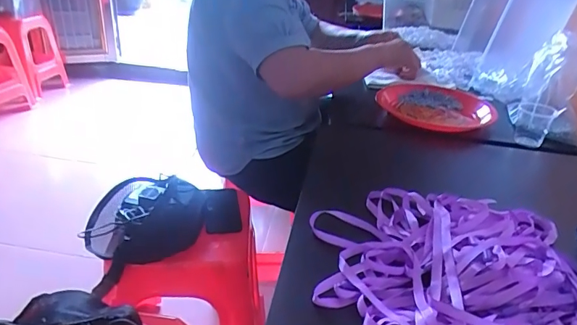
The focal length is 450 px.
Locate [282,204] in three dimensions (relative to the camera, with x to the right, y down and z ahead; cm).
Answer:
(-1.7, 11.7, 127.1)

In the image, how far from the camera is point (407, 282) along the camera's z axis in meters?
0.477

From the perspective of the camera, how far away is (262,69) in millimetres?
1005

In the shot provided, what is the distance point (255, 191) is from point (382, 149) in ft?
1.389

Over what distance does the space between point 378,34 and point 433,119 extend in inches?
19.12

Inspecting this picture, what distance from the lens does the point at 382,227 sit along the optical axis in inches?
22.55

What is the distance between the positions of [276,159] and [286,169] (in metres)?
0.047

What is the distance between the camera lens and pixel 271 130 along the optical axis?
1.196 m

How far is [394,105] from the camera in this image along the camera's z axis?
0.974 m

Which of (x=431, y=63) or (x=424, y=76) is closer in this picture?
(x=424, y=76)

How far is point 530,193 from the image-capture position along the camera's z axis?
3.124 ft

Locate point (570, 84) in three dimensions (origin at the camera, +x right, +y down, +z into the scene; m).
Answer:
(0.543, -0.150, 0.875)

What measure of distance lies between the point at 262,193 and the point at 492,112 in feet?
2.033

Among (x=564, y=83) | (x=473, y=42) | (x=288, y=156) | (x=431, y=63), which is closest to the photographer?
(x=564, y=83)

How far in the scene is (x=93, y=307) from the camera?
0.714 metres

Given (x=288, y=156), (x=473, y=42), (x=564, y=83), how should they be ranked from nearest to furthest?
(x=564, y=83) < (x=288, y=156) < (x=473, y=42)

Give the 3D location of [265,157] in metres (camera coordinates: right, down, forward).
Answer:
(-0.058, -0.014, 1.156)

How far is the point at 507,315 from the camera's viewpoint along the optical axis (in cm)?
43.2

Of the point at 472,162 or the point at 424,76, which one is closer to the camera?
the point at 472,162

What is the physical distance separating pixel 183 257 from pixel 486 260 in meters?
0.627

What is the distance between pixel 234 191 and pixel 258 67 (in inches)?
13.77

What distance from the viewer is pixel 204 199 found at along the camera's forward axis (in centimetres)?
107.3

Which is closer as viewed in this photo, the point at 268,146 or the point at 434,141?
the point at 434,141
